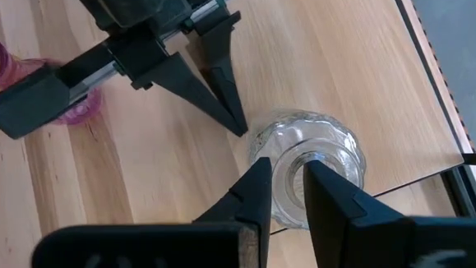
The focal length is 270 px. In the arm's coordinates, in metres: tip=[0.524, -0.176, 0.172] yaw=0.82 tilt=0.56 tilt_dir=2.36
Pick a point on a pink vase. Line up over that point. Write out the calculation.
Pink vase: at (13, 68)
Spot straight below the gripper: (284, 168)
Offset right in the image: about -0.182 m
Offset up in the image: about 0.069 m
Image right, in the arm's axes = (cos(yaw), sin(yaw)) = (cos(0.82), sin(0.82)) = (0.682, 0.731)
Image up, in the arm's axes = (-sin(yaw), cos(yaw)) = (-0.731, 0.682)
Move = offset right * image right + offset up * image up = -0.182 * (0.682, 0.731) + 0.069 * (-0.731, 0.682) = (-0.175, -0.086) m
Target = tip + move = (0.524, -0.176) + (-0.175, -0.086) = (0.349, -0.262) m
Distance to move = sqrt((-0.175)^2 + (-0.086)^2) = 0.195 m
Lined up before moving (within 0.02 m)? 0.195 >= 0.02, so no
